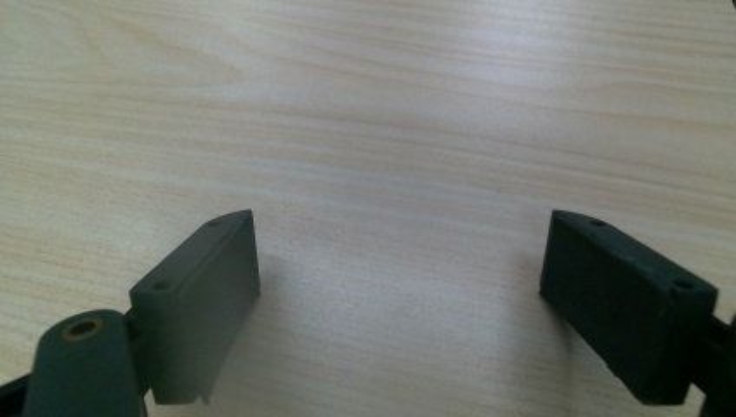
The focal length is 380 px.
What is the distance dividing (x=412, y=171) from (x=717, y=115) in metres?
0.124

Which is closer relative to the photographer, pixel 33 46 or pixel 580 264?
pixel 580 264

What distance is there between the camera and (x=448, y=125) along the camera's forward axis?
14.3 centimetres

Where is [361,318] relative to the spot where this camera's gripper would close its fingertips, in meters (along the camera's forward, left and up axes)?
(-0.001, 0.010, -0.026)

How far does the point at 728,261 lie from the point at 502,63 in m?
0.105

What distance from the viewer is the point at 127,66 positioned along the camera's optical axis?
156 mm

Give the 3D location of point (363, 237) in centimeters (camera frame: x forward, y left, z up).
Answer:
(12.3, 0.1, -0.9)

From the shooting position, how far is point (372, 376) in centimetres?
10.5

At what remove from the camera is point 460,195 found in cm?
13.0

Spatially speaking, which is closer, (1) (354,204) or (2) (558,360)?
(2) (558,360)

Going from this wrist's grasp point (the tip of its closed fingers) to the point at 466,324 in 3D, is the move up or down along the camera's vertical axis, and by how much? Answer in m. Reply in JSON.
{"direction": "down", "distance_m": 0.028}

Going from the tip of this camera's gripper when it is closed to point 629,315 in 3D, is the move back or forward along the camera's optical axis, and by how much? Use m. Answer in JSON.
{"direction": "back", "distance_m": 0.041}

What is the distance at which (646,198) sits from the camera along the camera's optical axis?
0.425ft

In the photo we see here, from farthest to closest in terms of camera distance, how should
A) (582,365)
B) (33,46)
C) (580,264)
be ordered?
(33,46) → (582,365) → (580,264)

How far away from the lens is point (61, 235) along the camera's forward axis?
0.123m

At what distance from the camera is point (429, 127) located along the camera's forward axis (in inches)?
5.62

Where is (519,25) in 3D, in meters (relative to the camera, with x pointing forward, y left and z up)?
(0.171, -0.069, 0.083)

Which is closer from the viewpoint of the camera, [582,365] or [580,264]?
[580,264]

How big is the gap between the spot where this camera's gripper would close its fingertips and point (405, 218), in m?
0.014

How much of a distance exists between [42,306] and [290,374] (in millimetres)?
79

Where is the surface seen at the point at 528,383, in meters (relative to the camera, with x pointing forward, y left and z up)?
(0.104, -0.045, -0.049)

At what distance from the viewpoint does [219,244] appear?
3.02 inches

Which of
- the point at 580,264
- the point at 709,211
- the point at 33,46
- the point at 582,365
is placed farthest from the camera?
the point at 33,46

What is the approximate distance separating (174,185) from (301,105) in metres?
0.055

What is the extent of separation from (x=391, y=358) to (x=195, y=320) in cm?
5.9

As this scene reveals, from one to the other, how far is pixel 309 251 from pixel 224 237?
0.044m

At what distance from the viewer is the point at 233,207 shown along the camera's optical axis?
12.8cm
